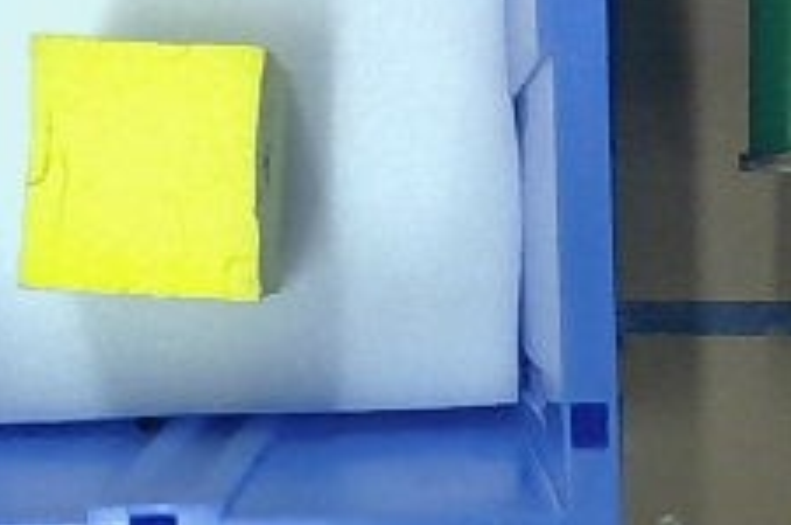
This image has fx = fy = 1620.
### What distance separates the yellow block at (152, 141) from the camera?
It's about 39.5 cm away.

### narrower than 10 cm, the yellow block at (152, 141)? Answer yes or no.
Yes

